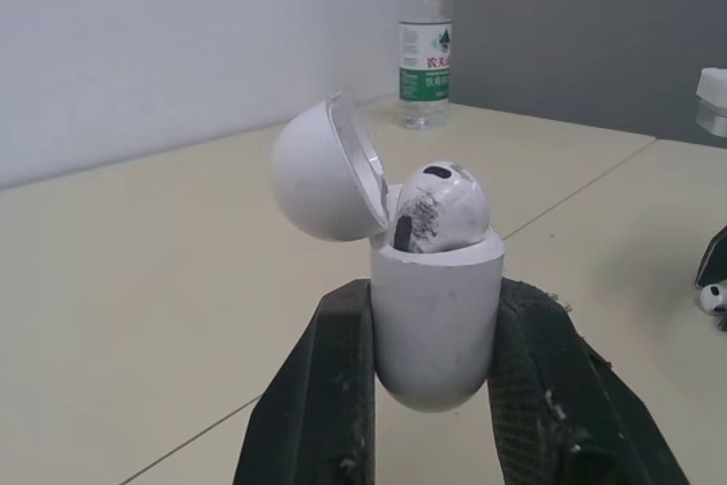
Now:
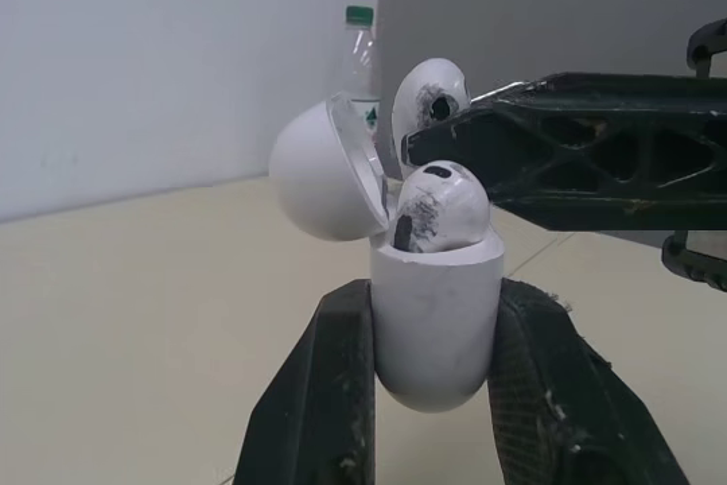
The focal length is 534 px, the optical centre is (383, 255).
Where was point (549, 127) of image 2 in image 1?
moved
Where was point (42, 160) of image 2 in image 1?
[145, 104]
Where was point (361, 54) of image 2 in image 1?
out of view
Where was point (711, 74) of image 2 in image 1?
moved
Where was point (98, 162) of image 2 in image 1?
[192, 103]
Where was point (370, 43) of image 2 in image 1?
out of view
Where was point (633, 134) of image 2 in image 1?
moved
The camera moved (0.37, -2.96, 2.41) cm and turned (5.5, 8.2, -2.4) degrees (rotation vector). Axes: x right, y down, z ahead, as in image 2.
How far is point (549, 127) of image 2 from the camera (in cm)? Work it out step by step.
Same point in image 1: it moved, so can't triangulate
Estimated depth ≈ 8.6 cm
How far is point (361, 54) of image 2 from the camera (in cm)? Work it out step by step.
Same point in image 1: out of view, so can't triangulate
Estimated depth ≈ 63.2 cm
